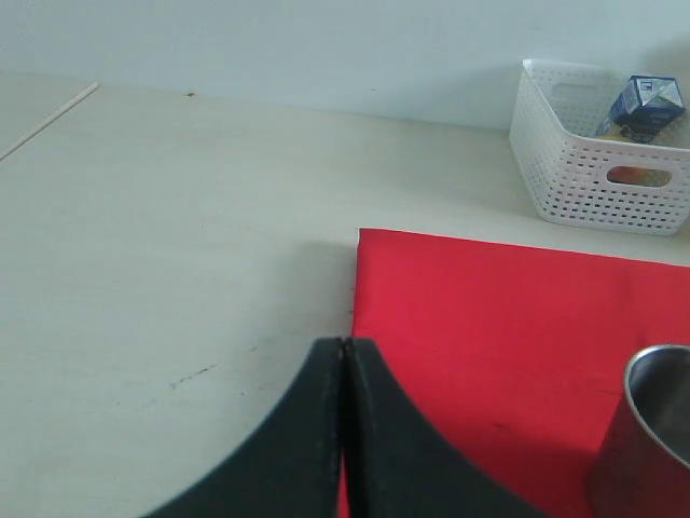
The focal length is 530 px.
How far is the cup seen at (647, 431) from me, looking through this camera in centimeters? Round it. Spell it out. twenty-two centimetres
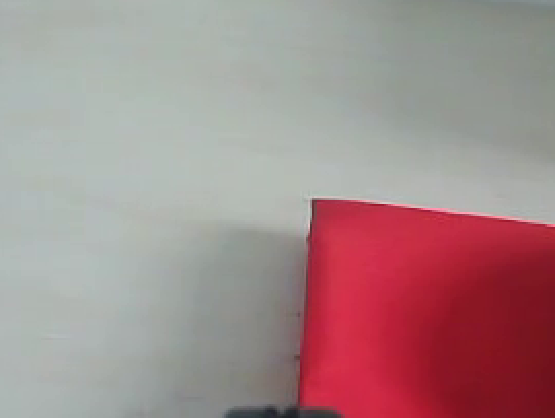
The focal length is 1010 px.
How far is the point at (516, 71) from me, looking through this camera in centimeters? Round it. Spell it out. fifty-eight centimetres
